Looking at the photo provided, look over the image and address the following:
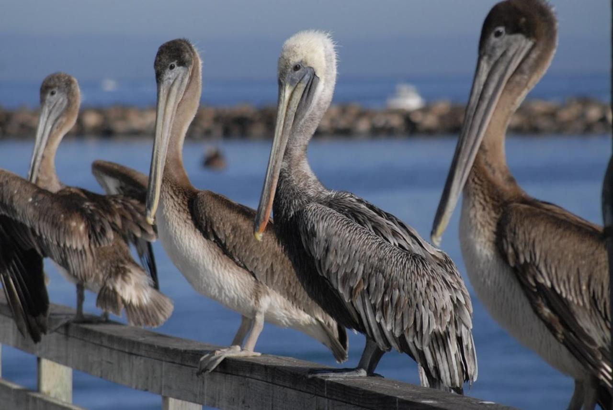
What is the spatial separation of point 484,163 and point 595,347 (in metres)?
0.84

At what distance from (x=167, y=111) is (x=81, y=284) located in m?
1.70

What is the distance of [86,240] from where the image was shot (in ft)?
32.2

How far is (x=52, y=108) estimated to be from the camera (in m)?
12.7

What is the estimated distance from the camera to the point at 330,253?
22.0 ft

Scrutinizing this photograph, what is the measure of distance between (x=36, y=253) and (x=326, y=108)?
2.29m

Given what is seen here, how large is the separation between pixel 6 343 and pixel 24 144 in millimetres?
69186

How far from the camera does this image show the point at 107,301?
31.3ft

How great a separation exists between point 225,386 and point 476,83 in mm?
1433

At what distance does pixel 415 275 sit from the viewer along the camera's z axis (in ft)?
21.4

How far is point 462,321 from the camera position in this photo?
6.52m

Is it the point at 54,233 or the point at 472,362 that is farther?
the point at 54,233

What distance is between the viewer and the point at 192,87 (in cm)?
961

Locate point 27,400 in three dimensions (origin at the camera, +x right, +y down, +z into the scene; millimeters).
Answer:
(-1106, 774, 7613)

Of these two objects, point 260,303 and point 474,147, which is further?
point 260,303

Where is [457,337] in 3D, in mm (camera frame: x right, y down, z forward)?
(511, 451, 6508)

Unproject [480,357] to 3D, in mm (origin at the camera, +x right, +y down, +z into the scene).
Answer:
(1956, 1712, 21609)

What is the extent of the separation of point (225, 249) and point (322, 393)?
3.37m

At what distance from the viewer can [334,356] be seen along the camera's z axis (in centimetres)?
837

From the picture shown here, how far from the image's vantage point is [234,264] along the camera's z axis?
8562 mm

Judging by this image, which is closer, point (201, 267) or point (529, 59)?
point (529, 59)
